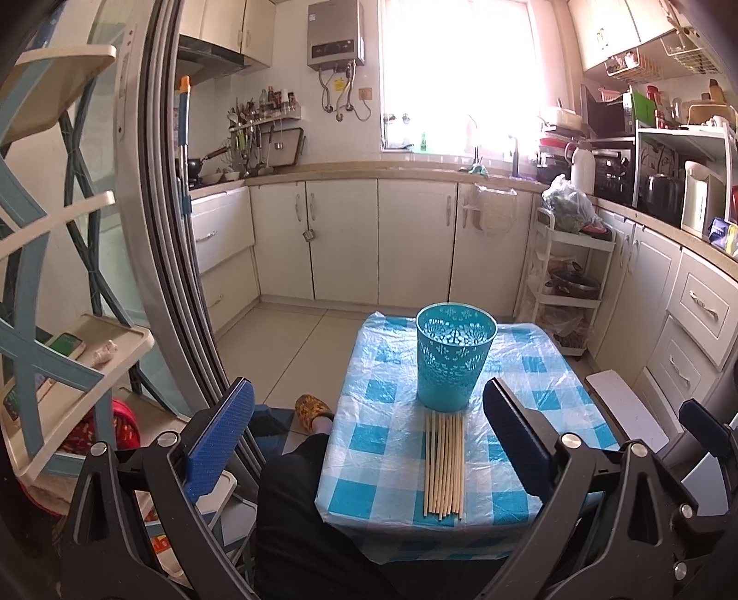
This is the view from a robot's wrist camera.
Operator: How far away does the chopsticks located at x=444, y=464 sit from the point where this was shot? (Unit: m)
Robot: From where the picture was taken, the chopsticks located at x=444, y=464 is about 0.359 m away.
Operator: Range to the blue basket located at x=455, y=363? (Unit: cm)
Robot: From the viewpoint of this photo, the blue basket located at x=455, y=363 is 39.7 cm away.
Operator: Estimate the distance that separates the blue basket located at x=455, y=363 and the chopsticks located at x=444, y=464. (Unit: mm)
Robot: As the crow flies, the blue basket located at x=455, y=363 to the chopsticks located at x=444, y=464 is 156 mm.
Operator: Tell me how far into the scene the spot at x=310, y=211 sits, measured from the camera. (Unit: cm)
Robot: The depth of the spot at x=310, y=211 is 137.1 cm.
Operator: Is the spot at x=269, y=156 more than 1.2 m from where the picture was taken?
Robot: Yes
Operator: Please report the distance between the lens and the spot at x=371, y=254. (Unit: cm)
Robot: Looking through the camera, the spot at x=371, y=254 is about 141.4 cm away.
